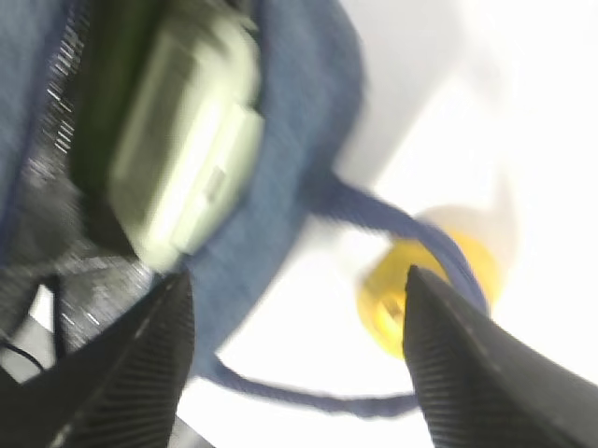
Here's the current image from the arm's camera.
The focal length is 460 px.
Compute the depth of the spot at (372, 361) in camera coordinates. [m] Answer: 0.31 m
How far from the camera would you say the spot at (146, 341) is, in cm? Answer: 9 cm
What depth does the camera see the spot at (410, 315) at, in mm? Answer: 114 mm
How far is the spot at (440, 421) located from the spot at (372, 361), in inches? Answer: 9 in
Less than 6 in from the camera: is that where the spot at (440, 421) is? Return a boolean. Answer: True
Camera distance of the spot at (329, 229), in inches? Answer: 12 in
